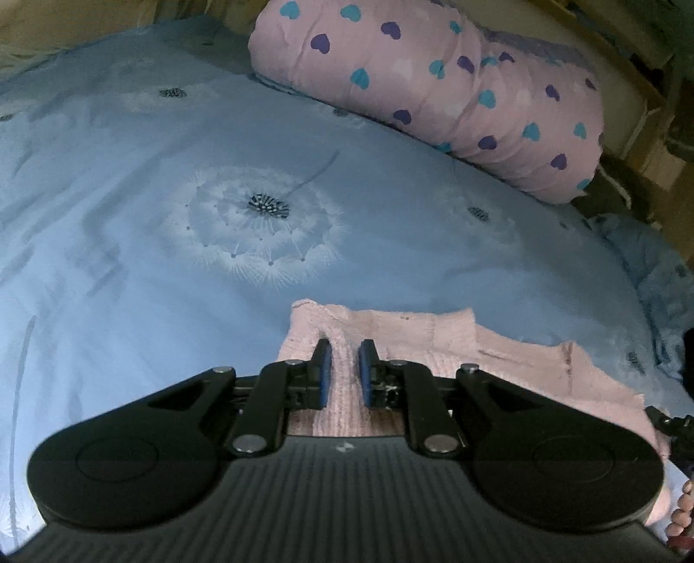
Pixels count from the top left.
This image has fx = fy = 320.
**Which is nearer to the camera, would you say: the blue bedspread near (x=108, y=242) or the pink pillow near (x=433, y=95)?**
the blue bedspread

**Which is nearer to the camera, would you say: the surface at (x=456, y=24) or the surface at (x=296, y=208)?**
the surface at (x=296, y=208)

**Which is nearer to the camera, would you say: the surface at (x=253, y=443) or the surface at (x=328, y=253)?**
the surface at (x=253, y=443)

**Which is nearer to the camera, would you say: the surface at (x=416, y=471) or the surface at (x=96, y=333)?**
the surface at (x=416, y=471)

**what's the real distance the blue bedspread near (x=108, y=242) to the surface at (x=328, y=253)**
19.7 centimetres

**Give an estimate of the distance between the pink pillow near (x=433, y=95) and the surface at (x=424, y=54).**
9.0 centimetres

**Estimate depth: the surface at (x=424, y=54).**
52.1 centimetres

**Compute the norm of the vector from the surface at (x=253, y=443) to the surface at (x=456, y=24).**
78.8 centimetres

